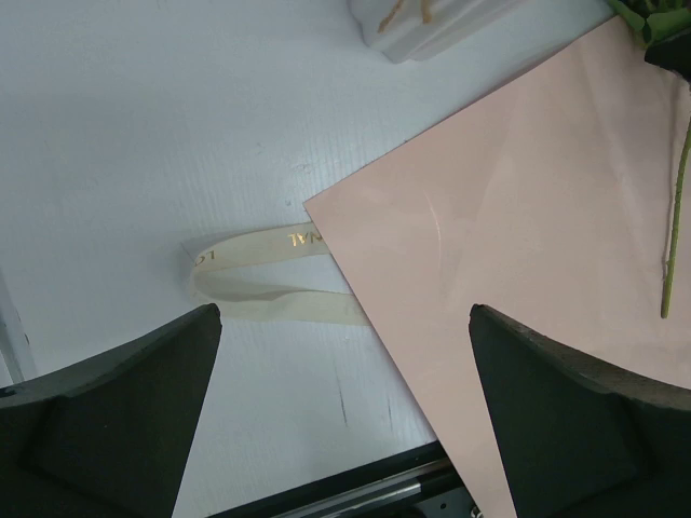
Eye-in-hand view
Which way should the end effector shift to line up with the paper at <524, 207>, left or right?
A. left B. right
B. right

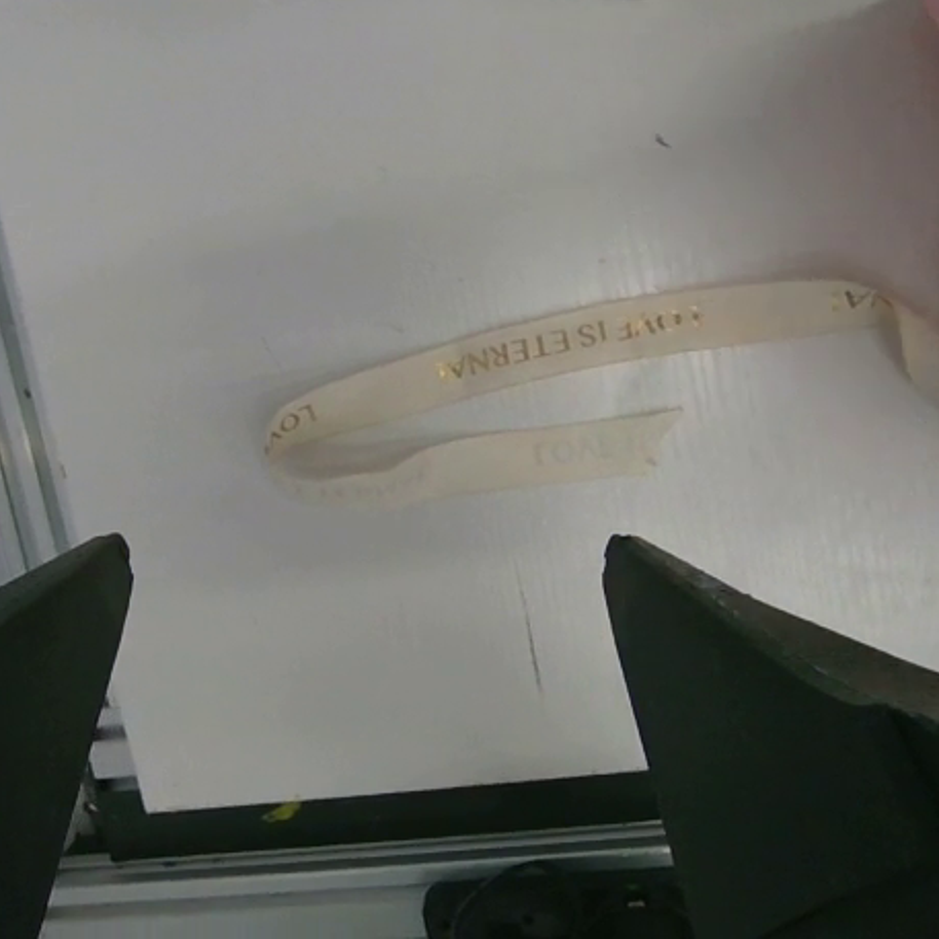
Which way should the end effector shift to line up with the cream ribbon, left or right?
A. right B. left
A. right

